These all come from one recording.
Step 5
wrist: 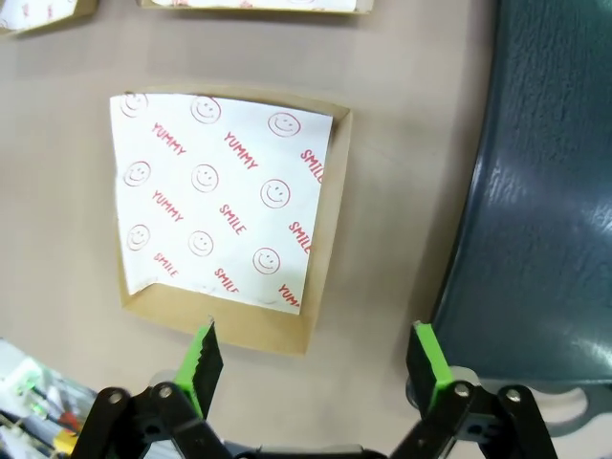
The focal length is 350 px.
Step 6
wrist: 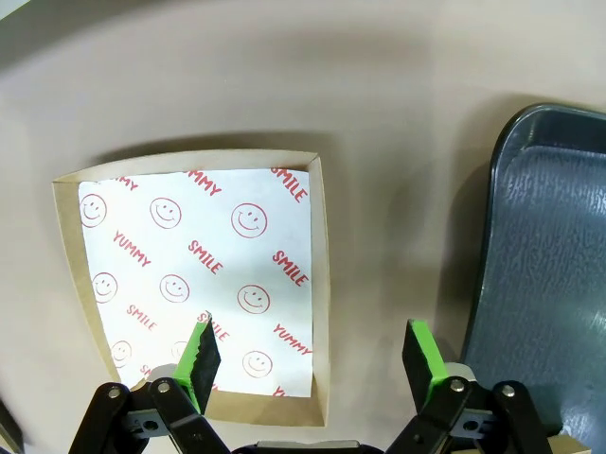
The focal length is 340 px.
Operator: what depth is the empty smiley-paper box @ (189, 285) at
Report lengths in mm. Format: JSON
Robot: {"estimate_mm": 175}
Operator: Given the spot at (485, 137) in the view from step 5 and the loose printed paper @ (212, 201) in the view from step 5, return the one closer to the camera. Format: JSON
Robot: {"estimate": "spot at (485, 137) in the view from step 5"}
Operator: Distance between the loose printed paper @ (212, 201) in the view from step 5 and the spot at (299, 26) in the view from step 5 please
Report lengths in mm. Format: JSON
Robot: {"estimate_mm": 120}
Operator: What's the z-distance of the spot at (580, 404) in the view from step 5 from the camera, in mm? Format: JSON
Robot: {"estimate_mm": 205}
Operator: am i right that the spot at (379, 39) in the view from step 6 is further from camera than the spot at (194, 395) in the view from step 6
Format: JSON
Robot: {"estimate": true}
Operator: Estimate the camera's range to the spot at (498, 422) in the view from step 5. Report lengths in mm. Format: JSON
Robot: {"estimate_mm": 80}
